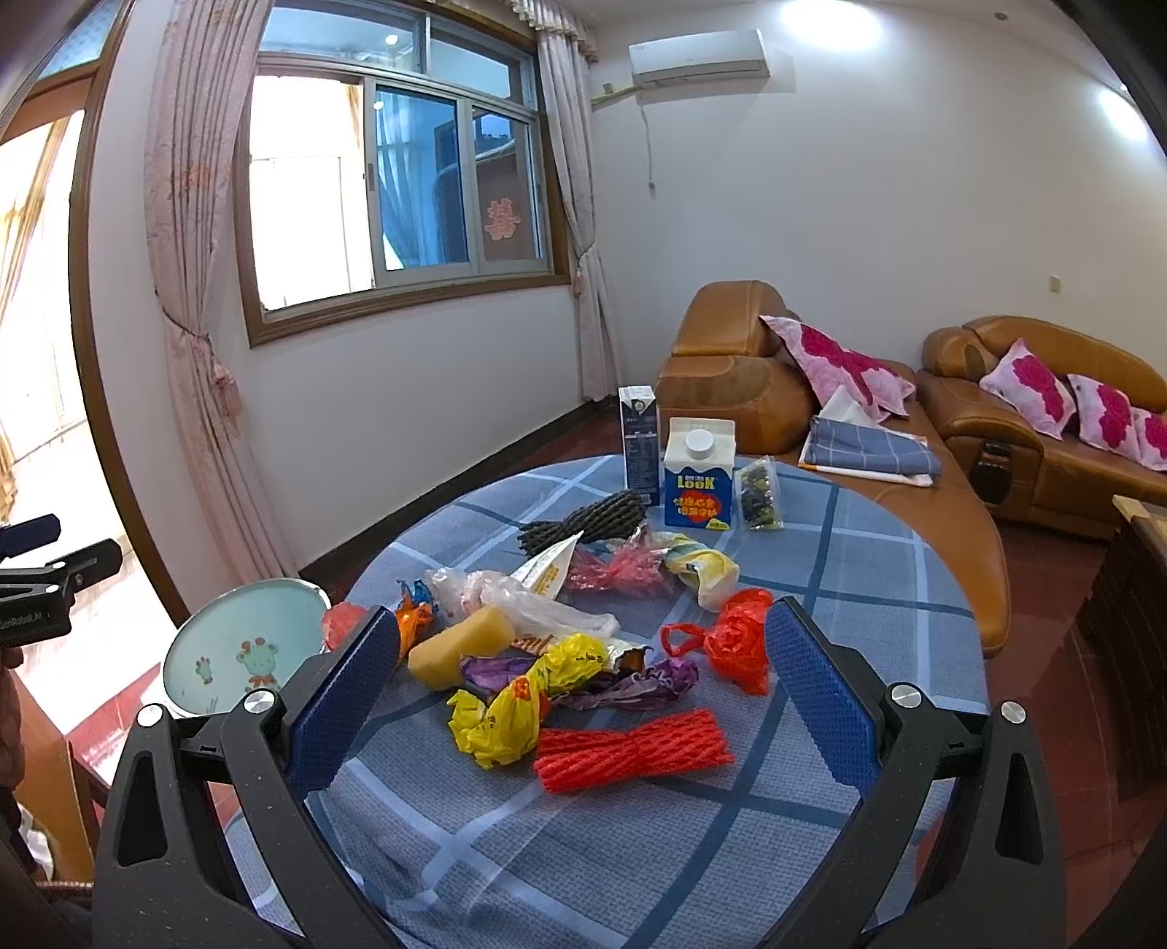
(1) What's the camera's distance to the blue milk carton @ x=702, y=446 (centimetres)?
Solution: Around 44.2 centimetres
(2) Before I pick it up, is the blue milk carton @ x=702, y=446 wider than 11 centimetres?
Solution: Nope
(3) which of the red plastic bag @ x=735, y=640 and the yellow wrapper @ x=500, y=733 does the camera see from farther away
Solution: The red plastic bag
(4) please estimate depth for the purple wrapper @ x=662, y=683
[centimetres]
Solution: Around 25.3 centimetres
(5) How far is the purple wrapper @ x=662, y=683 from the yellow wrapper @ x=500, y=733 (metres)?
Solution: Around 0.102 metres
